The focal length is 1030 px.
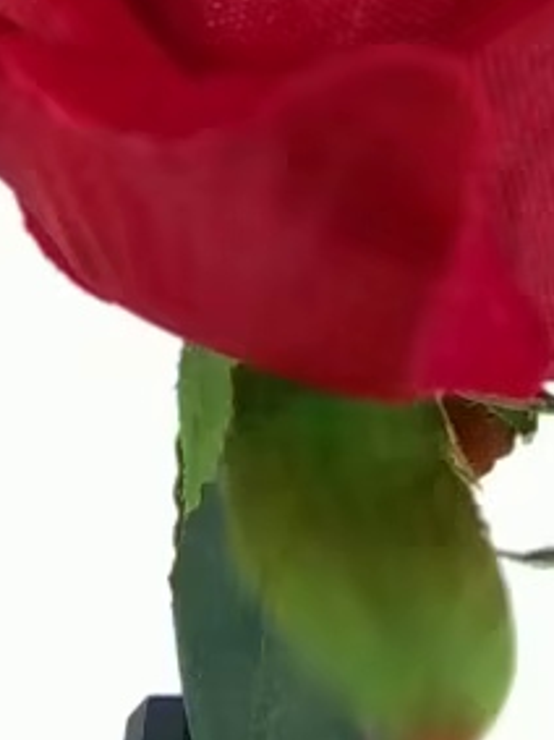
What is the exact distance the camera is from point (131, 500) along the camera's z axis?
15.7 centimetres

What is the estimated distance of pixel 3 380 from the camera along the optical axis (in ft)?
0.486

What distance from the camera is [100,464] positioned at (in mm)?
154

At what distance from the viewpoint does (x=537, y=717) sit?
0.581 ft

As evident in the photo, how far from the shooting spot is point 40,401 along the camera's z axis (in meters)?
0.150

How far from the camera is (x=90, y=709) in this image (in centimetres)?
16.5
